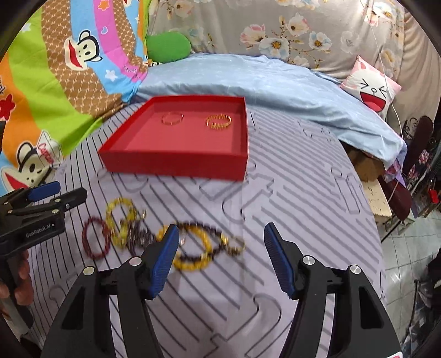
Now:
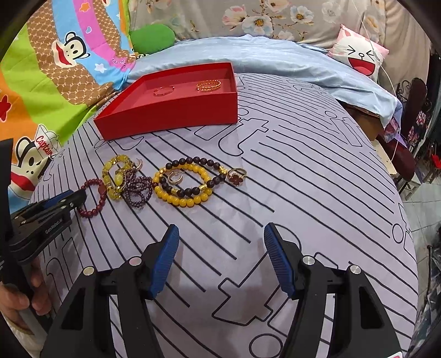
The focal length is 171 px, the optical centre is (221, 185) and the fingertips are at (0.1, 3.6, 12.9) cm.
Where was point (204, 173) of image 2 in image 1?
[206, 240]
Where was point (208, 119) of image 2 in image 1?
[215, 173]
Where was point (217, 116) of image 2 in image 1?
[224, 172]
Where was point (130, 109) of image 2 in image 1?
[137, 151]
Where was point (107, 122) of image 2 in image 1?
[112, 156]
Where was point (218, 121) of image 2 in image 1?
[225, 176]
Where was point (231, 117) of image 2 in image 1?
[237, 176]
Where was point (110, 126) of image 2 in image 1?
[115, 160]
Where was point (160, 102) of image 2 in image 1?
[168, 152]
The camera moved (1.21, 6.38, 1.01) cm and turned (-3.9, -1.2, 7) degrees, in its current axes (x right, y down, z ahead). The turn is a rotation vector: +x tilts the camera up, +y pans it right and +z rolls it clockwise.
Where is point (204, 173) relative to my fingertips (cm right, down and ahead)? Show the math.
Match in image 1: (206, 240)
Lens distortion: small
Corrected for the turn = (206, 240) rotated by (3.9, 1.2, -7) degrees = (216, 229)
Parallax in y = 229 - 173 = 56 px
Pixels from centre = 229 - 185 = 44 px
Depth = (focal length * move down - pixels from centre * move ahead) / parallax = (171 * 6.38 - 44 * 1.01) / 56 = (1090.98 - 44.44) / 56 = 1046.54 / 56 = 18.7 cm
Right of the camera = (x - centre x) * depth / focal length = (204 - 221) * 18.7 / 171 = -1.9 cm
Down from the camera = (y - centre y) * depth / focal length = (173 - 185) * 18.7 / 171 = -1.3 cm
From the fingertips = (right, down, depth) - fingertips = (-1.9, -1.3, 18.7) - (0.1, 3.6, 12.9) = (-2.0, -4.9, 5.8) cm
Between the fingers? no
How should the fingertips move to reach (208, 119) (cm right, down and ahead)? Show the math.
Match in image 1: (215, 173)
Lens distortion: too large to triangulate
Estimated depth ~ 23.1 cm
Right of the camera ~ -1.8 cm
Down from the camera ~ -9.4 cm
From the fingertips = (right, down, depth) - fingertips = (-1.8, -9.4, 23.1) - (0.1, 3.6, 12.9) = (-1.9, -13.0, 10.2) cm
Between the fingers? no
